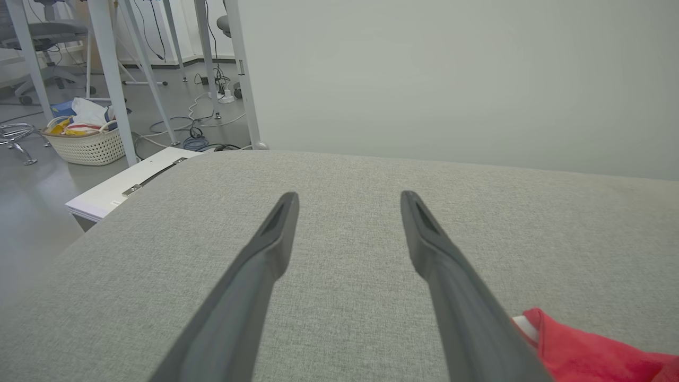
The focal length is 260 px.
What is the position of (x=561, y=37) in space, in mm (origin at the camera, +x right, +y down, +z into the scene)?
(419, -272, 464)

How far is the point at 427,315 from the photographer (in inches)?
7.89

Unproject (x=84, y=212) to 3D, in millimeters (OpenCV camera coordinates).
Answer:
(-613, 72, 597)

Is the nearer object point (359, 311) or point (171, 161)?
point (359, 311)

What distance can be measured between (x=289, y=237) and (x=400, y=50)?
545 millimetres

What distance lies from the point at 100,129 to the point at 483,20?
1.381 meters

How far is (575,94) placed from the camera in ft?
1.687

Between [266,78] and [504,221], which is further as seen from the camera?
[266,78]

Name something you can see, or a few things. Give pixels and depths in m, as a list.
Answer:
- basket [85, 143]: 1.018 m
- pale wall panel [451, 79]: 0.542 m

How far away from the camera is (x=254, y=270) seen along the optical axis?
7.0cm

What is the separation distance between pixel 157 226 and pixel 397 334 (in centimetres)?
27.7

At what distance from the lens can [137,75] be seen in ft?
7.772

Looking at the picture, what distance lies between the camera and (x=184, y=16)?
7.787 ft

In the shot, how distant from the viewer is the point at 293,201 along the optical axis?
0.099m

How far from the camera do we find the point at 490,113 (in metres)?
0.568

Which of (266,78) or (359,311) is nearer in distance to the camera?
(359,311)

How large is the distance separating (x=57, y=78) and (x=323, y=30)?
9.276ft

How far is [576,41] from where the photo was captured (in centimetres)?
46.1
